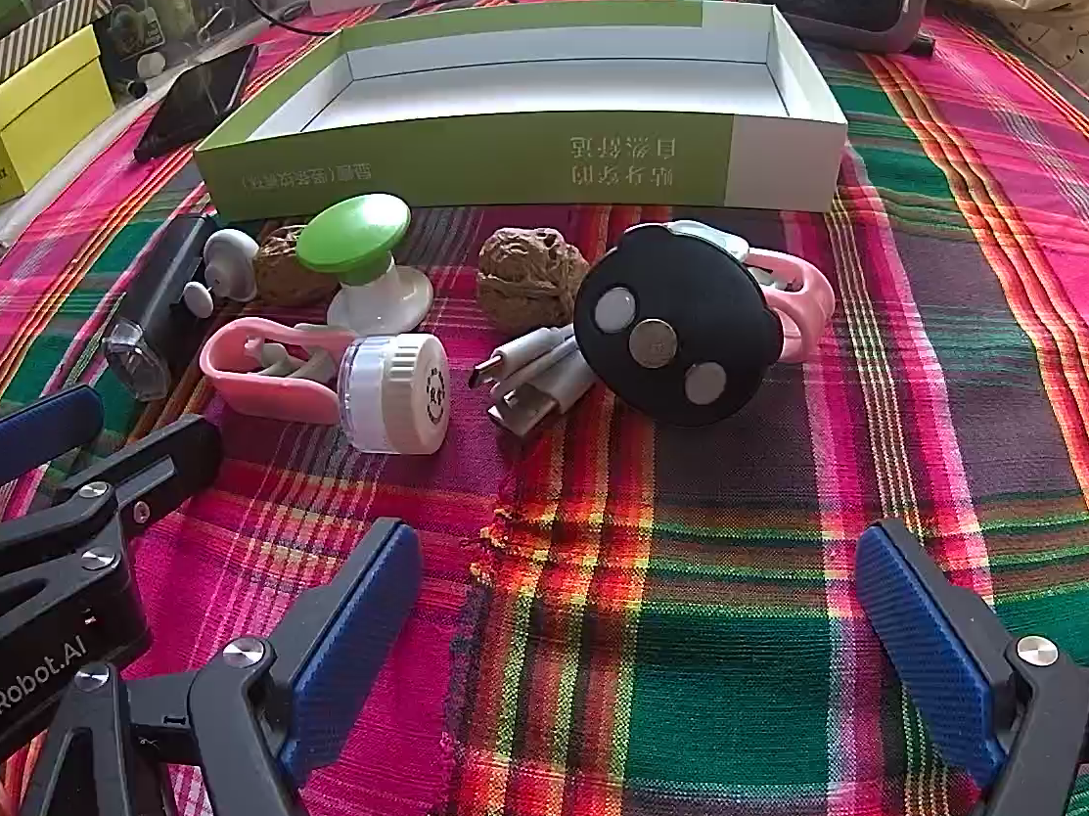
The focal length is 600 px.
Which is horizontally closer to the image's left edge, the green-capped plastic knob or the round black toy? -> the green-capped plastic knob
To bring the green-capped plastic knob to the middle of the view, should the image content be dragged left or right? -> right
